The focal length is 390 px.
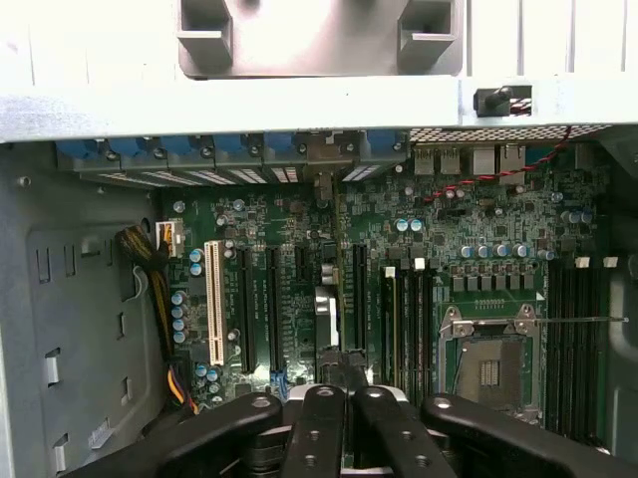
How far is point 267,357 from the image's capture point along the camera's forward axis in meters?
0.283

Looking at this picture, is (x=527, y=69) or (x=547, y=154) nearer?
(x=547, y=154)

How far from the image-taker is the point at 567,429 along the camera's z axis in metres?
0.291

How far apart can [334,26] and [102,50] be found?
0.553 feet

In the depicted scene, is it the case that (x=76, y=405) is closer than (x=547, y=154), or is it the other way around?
(x=76, y=405)

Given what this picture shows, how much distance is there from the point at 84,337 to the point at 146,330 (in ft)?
0.230

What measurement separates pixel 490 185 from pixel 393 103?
182mm

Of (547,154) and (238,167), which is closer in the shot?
(238,167)

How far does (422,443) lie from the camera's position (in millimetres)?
82

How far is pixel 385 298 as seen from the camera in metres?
0.276

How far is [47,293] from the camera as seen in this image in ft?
0.520

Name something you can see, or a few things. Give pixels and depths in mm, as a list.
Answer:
- CPU socket (488, 369): 288 mm
- gpu (329, 304): 214 mm
- green motherboard (469, 229): 281 mm

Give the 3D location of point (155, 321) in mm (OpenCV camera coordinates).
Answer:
(-112, 53, 269)

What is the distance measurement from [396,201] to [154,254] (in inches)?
6.41

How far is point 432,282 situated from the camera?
0.277 metres

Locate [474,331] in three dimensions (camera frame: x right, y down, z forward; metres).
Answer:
(0.114, 0.064, 0.285)

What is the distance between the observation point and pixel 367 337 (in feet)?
0.924

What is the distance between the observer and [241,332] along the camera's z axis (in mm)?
275
